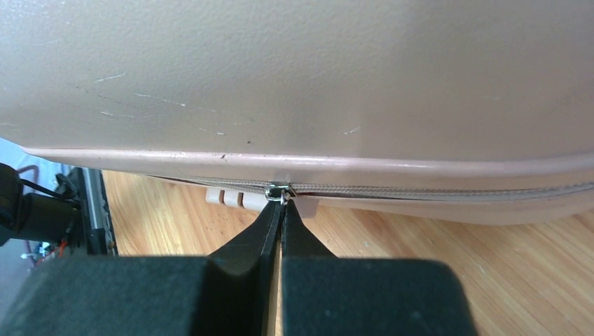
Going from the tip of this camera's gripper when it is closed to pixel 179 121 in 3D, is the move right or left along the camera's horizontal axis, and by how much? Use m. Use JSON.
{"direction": "left", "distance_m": 0.034}

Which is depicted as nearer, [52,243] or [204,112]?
[204,112]

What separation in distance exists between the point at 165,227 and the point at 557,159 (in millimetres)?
350

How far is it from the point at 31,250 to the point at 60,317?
61.3 centimetres

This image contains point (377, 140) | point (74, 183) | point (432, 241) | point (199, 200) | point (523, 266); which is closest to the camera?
point (377, 140)

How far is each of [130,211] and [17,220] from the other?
13.4 cm

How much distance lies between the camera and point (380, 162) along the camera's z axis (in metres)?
0.097

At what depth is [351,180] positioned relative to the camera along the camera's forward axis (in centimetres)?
11.0

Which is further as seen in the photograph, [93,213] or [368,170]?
[93,213]

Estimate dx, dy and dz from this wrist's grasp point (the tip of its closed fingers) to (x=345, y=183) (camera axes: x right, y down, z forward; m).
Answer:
(0.025, -0.013, -0.035)

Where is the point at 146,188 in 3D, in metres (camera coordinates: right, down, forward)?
(-0.193, 0.029, 0.391)

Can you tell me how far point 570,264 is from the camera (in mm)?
163

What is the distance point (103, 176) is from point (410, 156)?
0.492 meters

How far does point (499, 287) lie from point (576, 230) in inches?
2.04

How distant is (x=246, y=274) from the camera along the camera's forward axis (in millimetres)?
47

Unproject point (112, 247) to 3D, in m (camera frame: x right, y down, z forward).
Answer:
(-0.240, 0.107, 0.395)

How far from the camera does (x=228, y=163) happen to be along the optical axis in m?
0.121

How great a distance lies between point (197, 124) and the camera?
0.340 ft

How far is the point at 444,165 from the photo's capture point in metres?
0.090

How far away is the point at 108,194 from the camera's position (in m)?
0.433

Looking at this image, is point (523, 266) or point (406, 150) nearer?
point (406, 150)

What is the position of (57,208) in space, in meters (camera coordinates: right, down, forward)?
(-0.333, 0.060, 0.419)

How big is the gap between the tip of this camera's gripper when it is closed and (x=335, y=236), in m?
0.103

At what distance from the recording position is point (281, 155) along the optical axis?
11.0 cm

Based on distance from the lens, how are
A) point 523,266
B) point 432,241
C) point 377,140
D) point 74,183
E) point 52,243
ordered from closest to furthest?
point 377,140
point 523,266
point 432,241
point 52,243
point 74,183

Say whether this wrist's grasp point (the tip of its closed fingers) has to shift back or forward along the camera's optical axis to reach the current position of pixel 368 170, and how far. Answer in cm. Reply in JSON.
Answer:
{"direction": "back", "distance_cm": 4.9}
